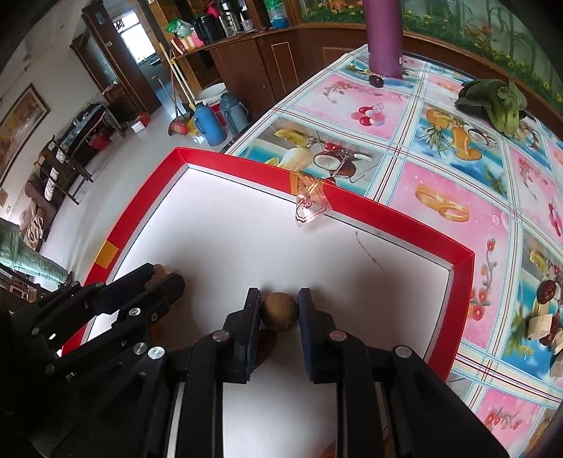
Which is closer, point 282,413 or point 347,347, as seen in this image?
point 347,347

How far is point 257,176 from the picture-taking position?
16.3 centimetres

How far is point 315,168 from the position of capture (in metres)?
0.19

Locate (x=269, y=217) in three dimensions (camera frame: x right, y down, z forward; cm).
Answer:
(-0.7, -1.6, 16.1)

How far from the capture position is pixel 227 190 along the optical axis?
180 mm

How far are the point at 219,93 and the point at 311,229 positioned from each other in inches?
64.45

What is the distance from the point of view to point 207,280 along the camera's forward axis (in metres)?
0.15

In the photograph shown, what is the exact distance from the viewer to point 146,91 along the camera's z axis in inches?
88.31

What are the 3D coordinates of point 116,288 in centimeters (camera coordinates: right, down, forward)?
(-10.7, 3.3, 11.0)

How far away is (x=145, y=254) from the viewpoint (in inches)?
6.70

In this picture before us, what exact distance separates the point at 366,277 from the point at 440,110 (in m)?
0.27

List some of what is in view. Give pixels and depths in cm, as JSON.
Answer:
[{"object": "round brown fruit", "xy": [280, 312], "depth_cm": 11.1}]

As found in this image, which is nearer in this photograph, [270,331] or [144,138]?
[270,331]

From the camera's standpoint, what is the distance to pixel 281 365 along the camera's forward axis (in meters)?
0.11

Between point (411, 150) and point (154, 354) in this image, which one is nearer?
point (154, 354)

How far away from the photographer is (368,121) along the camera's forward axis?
0.21 meters

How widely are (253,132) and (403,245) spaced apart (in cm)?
18.5

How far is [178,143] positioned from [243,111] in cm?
78.9
